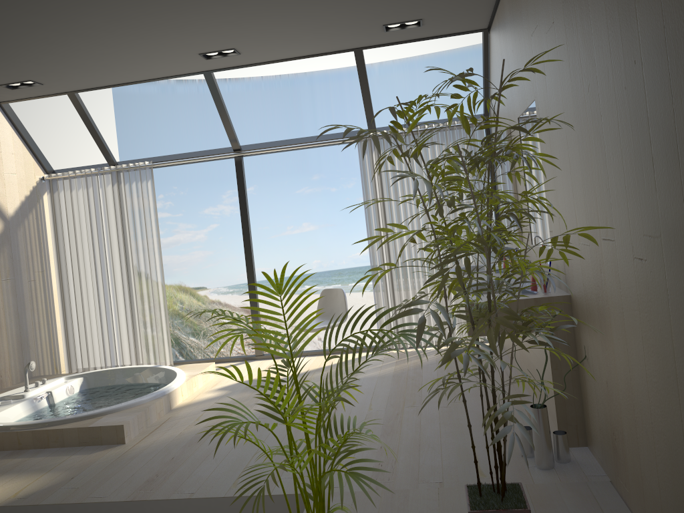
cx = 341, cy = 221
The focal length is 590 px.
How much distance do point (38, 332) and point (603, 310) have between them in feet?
17.5

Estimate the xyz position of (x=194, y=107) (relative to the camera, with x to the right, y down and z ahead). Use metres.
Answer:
(-3.91, -3.00, 15.70)

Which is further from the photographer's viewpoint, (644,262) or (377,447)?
(377,447)

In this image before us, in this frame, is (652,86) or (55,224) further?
(55,224)

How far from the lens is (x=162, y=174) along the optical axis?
50.1 ft

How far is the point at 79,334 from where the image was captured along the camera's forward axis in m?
6.08

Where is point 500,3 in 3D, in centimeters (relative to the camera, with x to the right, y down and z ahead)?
(113, -155, 420)

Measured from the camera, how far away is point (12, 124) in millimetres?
5762

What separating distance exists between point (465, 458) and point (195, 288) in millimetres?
13255

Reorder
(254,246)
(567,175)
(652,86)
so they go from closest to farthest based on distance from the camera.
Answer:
(652,86), (567,175), (254,246)

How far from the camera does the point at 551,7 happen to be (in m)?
2.75

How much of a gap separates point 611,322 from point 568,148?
0.83 metres

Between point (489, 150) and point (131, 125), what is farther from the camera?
point (131, 125)

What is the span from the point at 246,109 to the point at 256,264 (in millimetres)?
4213

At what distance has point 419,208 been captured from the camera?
556cm

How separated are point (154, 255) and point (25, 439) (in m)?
2.32

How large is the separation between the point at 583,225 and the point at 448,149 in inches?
33.4

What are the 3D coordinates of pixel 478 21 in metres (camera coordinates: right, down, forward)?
(1.09, -1.60, 4.72)

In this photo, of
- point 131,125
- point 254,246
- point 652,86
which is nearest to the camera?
point 652,86

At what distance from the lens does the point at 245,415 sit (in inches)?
163

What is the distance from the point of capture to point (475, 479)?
2.77m

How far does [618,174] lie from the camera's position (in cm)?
207

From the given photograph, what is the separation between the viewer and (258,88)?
16117mm
